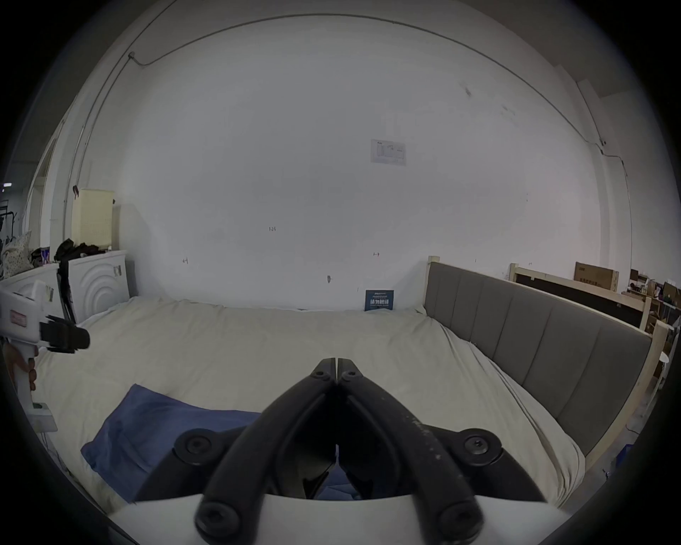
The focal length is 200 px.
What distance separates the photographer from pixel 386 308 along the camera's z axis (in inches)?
48.08

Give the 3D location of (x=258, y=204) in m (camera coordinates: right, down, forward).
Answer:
(-0.481, -0.404, 1.075)

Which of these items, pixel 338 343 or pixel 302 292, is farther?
pixel 302 292

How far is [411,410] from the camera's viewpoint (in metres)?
0.405

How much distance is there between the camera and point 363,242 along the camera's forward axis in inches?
45.25

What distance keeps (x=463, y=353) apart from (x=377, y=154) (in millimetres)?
1126

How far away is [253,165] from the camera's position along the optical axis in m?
1.031

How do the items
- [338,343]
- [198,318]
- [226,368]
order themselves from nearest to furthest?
[226,368], [338,343], [198,318]

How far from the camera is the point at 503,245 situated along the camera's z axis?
3.962 ft

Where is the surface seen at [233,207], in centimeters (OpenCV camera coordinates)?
(-64.8, -39.5, 106.7)

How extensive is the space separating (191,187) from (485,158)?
6.862 ft

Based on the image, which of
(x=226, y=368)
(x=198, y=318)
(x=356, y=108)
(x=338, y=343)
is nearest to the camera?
(x=226, y=368)

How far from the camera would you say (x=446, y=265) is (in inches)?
36.51

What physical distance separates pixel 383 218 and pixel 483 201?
2.591 feet

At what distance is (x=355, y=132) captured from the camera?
1.033 m

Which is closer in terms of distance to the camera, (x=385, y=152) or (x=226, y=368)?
(x=226, y=368)

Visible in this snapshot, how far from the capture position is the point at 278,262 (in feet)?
3.736

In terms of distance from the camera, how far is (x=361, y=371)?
0.579 metres

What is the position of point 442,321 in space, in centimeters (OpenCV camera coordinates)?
(49.0, 23.6, 87.9)

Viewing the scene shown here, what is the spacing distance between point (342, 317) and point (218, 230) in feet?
2.988

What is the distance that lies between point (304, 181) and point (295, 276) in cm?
55.6

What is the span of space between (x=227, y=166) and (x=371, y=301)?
124.3cm

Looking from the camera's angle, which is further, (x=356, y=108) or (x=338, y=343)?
(x=356, y=108)
